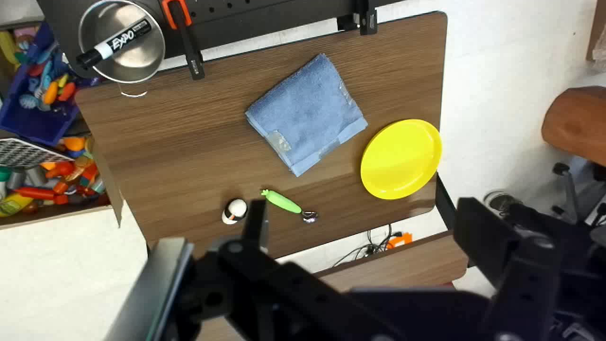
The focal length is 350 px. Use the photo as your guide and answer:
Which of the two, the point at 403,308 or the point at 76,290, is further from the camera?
the point at 76,290

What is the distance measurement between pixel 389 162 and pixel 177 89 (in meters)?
0.43

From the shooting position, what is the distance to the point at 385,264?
0.71 meters

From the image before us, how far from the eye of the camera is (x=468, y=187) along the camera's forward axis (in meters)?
1.74

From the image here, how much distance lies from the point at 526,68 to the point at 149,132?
154.1cm

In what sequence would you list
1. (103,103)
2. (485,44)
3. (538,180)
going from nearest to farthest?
(103,103) < (485,44) < (538,180)

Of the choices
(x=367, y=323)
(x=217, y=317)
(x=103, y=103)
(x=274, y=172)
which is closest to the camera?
(x=367, y=323)

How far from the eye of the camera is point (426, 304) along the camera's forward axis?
92mm

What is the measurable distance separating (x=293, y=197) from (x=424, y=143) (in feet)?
0.97

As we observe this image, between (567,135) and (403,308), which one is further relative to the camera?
(567,135)

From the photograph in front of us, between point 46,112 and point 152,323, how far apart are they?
1.11 m

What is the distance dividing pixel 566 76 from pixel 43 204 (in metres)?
2.16

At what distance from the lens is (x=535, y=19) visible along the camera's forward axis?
4.485 feet

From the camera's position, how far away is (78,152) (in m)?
1.09

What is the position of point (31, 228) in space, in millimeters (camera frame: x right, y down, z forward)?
(-999, 209, 1277)

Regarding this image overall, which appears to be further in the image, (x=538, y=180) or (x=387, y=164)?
(x=538, y=180)

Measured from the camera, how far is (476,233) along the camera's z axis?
5.70 inches

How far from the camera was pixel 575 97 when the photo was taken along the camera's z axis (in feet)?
5.09

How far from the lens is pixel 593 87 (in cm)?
160.0

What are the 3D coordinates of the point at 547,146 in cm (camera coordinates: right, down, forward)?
(121.4, -12.5, 173.2)

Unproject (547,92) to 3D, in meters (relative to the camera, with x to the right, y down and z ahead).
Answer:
(1.096, -0.357, 1.562)

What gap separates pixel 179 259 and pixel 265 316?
0.03 metres

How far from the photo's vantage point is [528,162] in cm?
175.8
